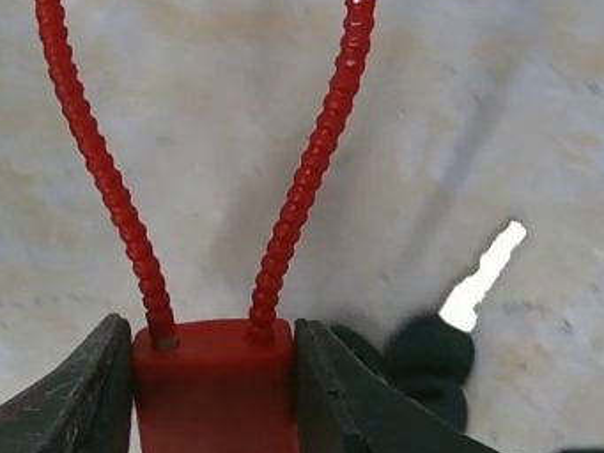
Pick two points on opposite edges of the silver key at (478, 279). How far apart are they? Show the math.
Real size ≈ 3.2 cm
Edge pixels: (452, 326), (512, 220)
Apparent size = √((512 − 452)² + (326 − 220)²) = 122 px
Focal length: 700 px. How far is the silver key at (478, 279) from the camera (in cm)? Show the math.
Distance = focal length × real size ÷ apparent size = 700 × 3.2 ÷ 122 = 18.4 cm
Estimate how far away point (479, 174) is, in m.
0.177
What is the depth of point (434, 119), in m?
0.177
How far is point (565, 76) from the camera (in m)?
0.169
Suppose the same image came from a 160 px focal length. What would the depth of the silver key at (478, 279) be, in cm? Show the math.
Distance = focal length × real size ÷ apparent size = 160 × 3.2 ÷ 122 = 4.2 cm
